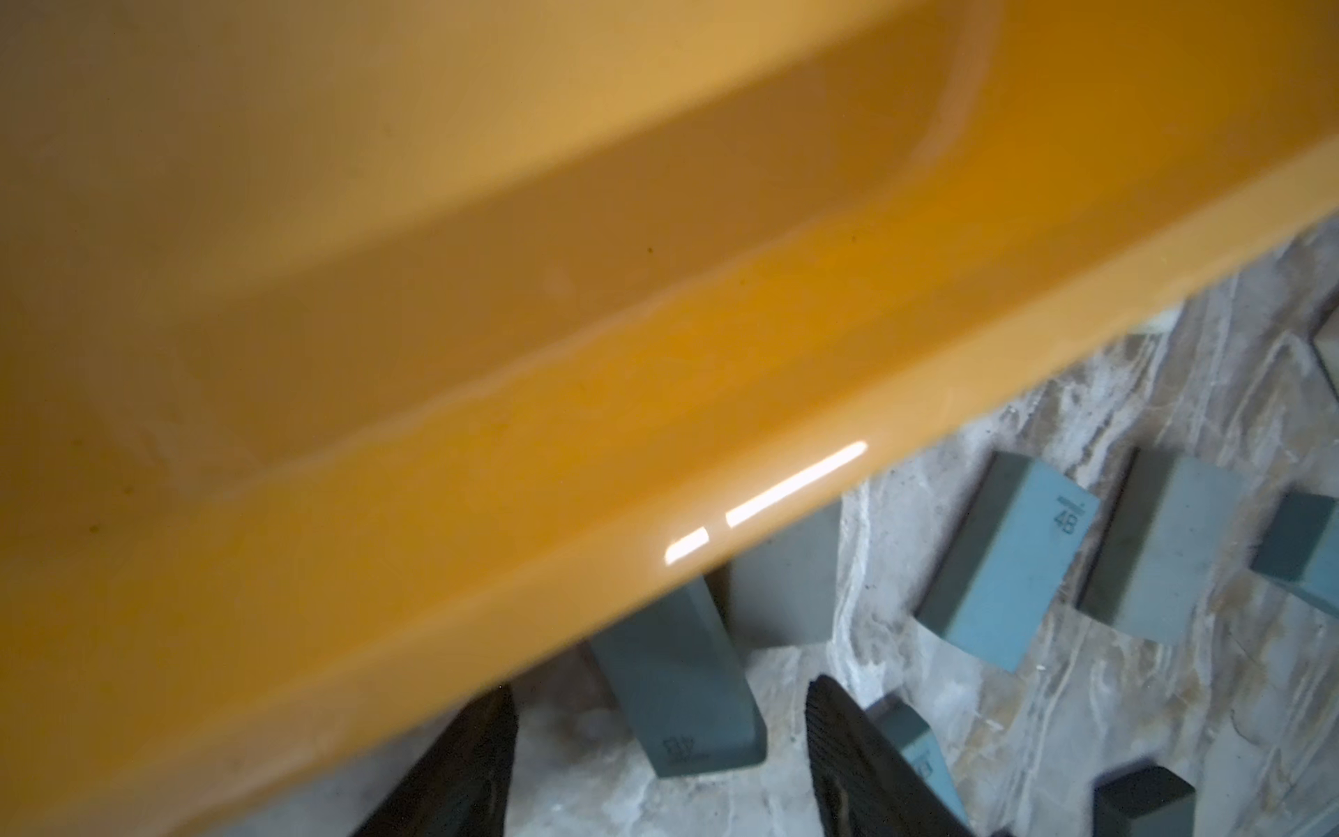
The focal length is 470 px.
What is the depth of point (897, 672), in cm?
11.7
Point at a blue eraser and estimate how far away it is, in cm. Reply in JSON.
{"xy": [899, 722], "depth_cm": 11.3}
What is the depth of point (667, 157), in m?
0.085
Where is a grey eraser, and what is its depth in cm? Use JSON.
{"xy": [778, 577], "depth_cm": 9.5}
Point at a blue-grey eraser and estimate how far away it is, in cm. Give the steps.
Pixel: (1029, 515)
Edge pixels: (963, 649), (1052, 468)
Span in the image = sqrt((1052 - 963)^2 + (649 - 468)^2) = 202 px
Real span ≈ 4.3 cm
Depth = focal length * real span / span in the image = 470 * 4.3 / 202 = 10.0 cm
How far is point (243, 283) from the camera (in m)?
0.074
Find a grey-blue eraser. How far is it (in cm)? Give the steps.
Pixel: (667, 658)
Edge pixels: (626, 717), (740, 665)
Span in the image = sqrt((740 - 626)^2 + (717 - 665)^2) = 125 px
Real span ≈ 2.5 cm
Depth = focal length * real span / span in the image = 470 * 2.5 / 125 = 9.4 cm
